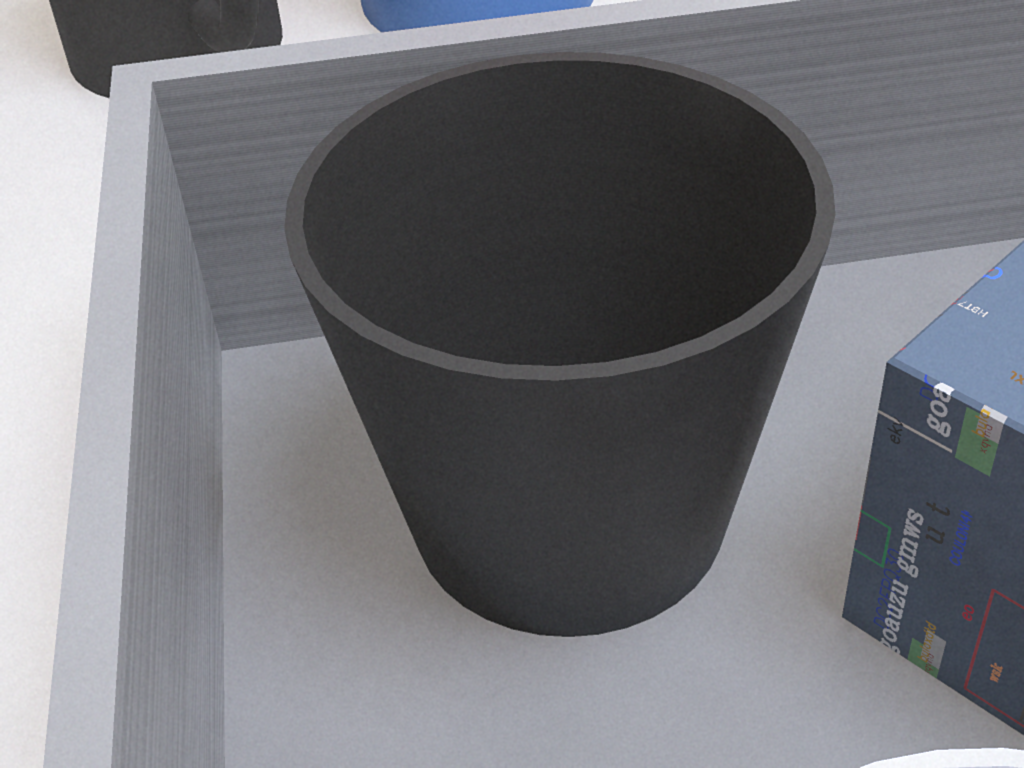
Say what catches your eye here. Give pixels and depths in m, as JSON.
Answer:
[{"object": "cup", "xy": [562, 271], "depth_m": 0.290}]

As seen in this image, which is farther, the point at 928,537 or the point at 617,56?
the point at 617,56

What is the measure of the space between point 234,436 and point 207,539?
46 mm

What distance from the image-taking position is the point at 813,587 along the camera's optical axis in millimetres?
271

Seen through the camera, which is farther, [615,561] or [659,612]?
[659,612]

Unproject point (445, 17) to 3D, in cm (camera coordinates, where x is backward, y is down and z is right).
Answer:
(-42.2, -10.9, -2.0)

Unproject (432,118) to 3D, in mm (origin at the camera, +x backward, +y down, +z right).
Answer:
(-265, -50, -15)

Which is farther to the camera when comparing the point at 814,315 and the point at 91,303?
the point at 814,315

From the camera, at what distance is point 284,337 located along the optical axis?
331mm

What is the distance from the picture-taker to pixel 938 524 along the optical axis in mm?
232

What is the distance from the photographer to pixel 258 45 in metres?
0.42

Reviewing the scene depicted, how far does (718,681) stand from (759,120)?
101 millimetres

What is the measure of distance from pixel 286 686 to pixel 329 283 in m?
0.08

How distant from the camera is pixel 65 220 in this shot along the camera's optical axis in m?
0.38

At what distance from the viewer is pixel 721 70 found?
0.30 m

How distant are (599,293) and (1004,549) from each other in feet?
0.33

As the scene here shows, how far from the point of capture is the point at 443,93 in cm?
26.4

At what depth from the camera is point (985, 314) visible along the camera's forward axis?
22.6 centimetres
